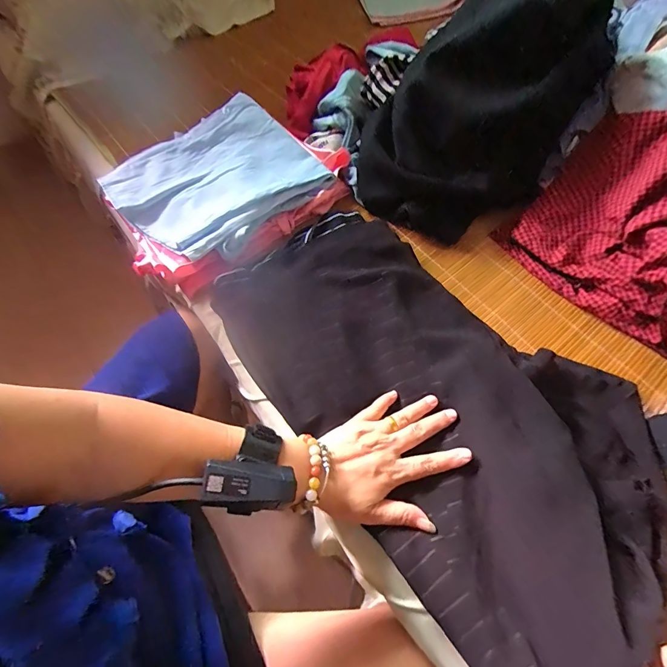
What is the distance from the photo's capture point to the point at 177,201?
54.3cm

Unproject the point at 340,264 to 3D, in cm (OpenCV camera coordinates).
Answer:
(0.9, -9.0, 49.9)

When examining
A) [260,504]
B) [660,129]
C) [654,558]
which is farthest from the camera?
[660,129]

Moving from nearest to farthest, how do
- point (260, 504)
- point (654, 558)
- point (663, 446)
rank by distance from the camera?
point (260, 504)
point (654, 558)
point (663, 446)

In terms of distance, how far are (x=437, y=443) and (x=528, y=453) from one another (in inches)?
3.31

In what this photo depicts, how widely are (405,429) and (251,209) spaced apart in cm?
34.0

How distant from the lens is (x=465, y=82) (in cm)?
47.7

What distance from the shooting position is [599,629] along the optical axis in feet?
0.90

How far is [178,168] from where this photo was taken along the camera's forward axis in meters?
0.56

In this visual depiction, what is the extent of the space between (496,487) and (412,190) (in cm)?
38.6

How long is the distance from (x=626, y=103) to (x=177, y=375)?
0.68 meters

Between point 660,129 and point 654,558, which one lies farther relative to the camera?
point 660,129

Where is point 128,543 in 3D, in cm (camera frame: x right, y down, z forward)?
(-20.2, 20.6, 37.6)

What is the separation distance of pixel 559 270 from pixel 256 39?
2.619 feet

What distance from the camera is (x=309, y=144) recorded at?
61.1 centimetres

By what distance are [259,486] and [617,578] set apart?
0.28 m

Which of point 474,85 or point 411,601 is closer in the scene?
point 411,601

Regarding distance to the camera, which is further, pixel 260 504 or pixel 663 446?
pixel 663 446

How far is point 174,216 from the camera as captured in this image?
20.82 inches

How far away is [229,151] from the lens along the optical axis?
574 millimetres

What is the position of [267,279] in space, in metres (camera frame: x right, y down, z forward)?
(-0.083, -0.067, 0.481)

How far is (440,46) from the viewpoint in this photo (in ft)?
1.59

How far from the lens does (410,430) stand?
15.25 inches
